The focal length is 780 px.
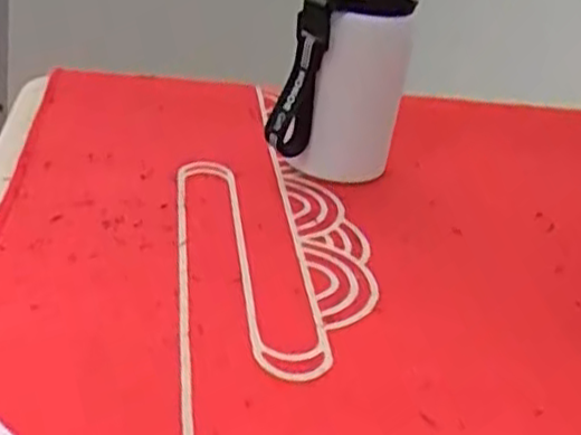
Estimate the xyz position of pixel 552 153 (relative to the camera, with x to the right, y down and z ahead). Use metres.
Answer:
(0.208, -0.051, 0.622)

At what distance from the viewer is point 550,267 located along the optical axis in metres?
0.473

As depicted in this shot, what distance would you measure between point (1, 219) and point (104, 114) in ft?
0.616

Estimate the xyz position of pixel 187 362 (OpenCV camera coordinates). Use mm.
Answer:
(-45, 63, 342)

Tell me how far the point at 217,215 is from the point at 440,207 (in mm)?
151

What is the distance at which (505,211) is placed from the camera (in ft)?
1.736

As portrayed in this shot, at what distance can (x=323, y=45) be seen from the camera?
1.638ft

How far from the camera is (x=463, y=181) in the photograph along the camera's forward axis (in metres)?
0.550

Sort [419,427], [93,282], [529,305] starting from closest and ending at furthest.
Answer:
[419,427] → [93,282] → [529,305]

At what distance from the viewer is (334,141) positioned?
0.534 metres

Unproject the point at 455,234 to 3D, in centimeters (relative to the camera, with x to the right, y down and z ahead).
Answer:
(10.4, 1.0, 49.3)

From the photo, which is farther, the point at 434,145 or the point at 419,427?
the point at 434,145

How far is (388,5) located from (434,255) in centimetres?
16.3

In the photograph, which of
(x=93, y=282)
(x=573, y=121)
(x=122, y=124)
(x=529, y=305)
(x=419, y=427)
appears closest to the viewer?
(x=419, y=427)

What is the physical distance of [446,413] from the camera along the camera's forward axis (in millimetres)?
340

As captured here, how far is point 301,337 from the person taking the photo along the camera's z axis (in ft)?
1.215

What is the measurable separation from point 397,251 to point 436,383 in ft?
0.397

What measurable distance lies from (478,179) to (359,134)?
9.5 centimetres

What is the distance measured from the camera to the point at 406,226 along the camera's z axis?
492 mm

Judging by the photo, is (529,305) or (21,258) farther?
(529,305)

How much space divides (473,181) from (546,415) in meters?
0.229

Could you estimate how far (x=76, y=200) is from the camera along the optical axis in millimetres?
460

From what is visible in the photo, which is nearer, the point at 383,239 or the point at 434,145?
the point at 383,239
